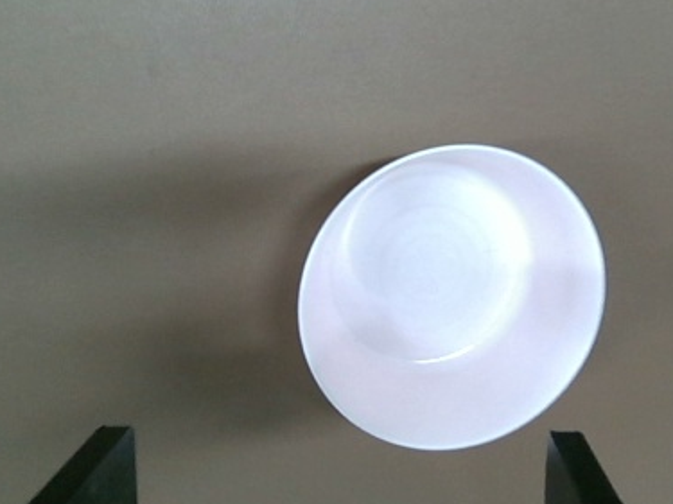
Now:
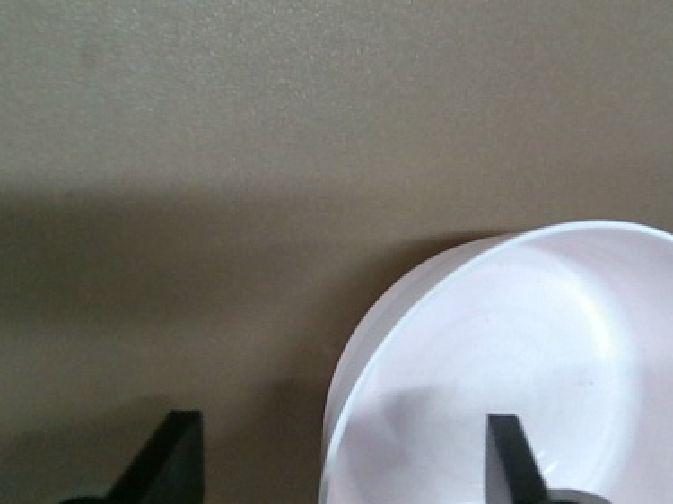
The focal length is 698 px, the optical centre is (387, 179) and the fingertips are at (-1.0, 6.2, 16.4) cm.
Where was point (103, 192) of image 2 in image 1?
[169, 149]
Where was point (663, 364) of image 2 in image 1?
[542, 239]
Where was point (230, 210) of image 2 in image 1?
[245, 154]
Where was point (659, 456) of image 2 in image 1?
[543, 295]
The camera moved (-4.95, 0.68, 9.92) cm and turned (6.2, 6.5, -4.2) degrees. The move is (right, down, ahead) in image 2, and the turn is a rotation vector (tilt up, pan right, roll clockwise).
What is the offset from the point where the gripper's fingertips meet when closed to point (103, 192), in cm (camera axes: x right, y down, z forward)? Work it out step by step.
Same point in image 1: (169, 149)
Lens distortion: small
Corrected for the turn = (169, 149) rotated by (-6.2, -6.5, 4.2) degrees = (79, 205)
Disparity in x = 79 - 103 = -24 px
Pixels from centre = 79 - 387 = -308 px
Depth = (focal length · move right - pixels from centre · move ahead) / disparity = (698 · (-4.95) - (-308) · 9.92) / (-24) = (-3455.1 - (-3055.36)) / (-24) = -399.74 / (-24) = 16.7 cm
Right of the camera = (x - centre x) · depth / focal length = (103 - 387) · 16.7 / 698 = -6.8 cm
Down from the camera = (y - centre y) · depth / focal length = (192 - 179) · 16.7 / 698 = 0.3 cm
From the fingertips = (right, down, depth) - fingertips = (-6.8, 0.3, 16.7) - (-1.0, 6.2, 16.4) = (-5.8, -5.9, 0.3) cm
Is that point where the fingertips would close? no
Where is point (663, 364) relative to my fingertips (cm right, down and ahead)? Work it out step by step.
Same point in image 1: (542, 239)
Lens distortion: small
Corrected for the turn = (542, 239) rotated by (-6.2, -6.5, 4.2) degrees = (455, 323)
Disparity in x = 455 - 663 = -208 px
Pixels from centre = 455 - 387 = 68 px
Depth = (focal length · move right - pixels from centre · move ahead) / disparity = (698 · (-4.95) - 68 · 9.92) / (-208) = (-3455.1 - 674.56) / (-208) = -4129.66 / (-208) = 19.9 cm
Right of the camera = (x - centre x) · depth / focal length = (663 - 387) · 19.9 / 698 = 7.9 cm
Down from the camera = (y - centre y) · depth / focal length = (364 - 179) · 19.9 / 698 = 5.3 cm
From the fingertips = (right, down, depth) - fingertips = (7.9, 5.3, 19.9) - (-1.0, 6.2, 16.4) = (8.9, -0.9, 3.5) cm
Is that point where the fingertips would close? no
